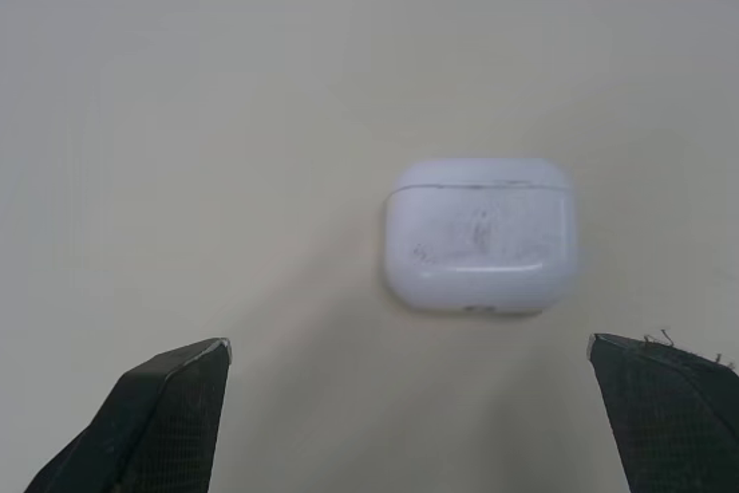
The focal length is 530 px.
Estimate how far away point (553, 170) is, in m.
0.130
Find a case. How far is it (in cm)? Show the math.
Pixel: (481, 235)
Opposite edges: (383, 236), (577, 236)
Size in pixels = 577 - 383 = 194 px
Physical size ~ 4.7 cm
Depth = focal length * physical size / size in pixels = 530 * 4.7 / 194 = 12.8 cm
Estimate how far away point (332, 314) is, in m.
0.145
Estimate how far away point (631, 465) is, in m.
0.088
